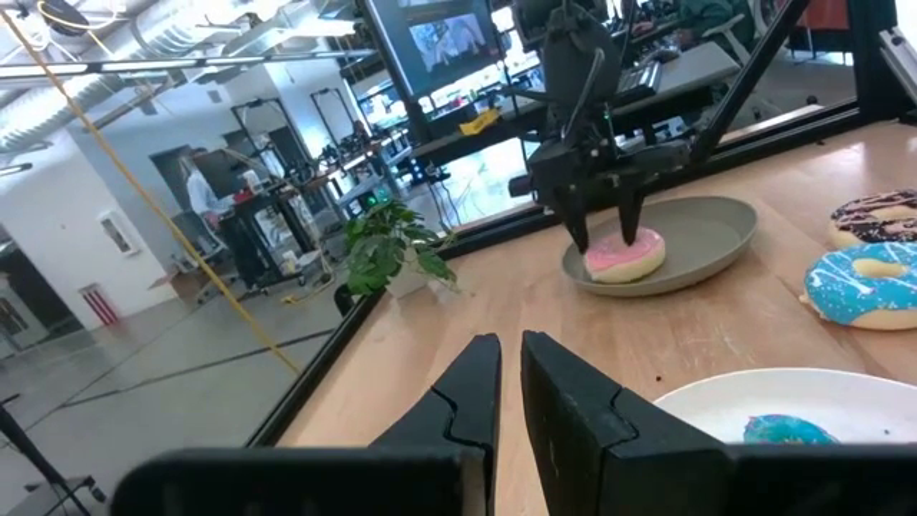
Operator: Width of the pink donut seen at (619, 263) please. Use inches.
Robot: 3.0 inches
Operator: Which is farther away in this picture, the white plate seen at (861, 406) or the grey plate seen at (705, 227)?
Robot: The grey plate
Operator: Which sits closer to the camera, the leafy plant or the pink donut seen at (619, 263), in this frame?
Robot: The pink donut
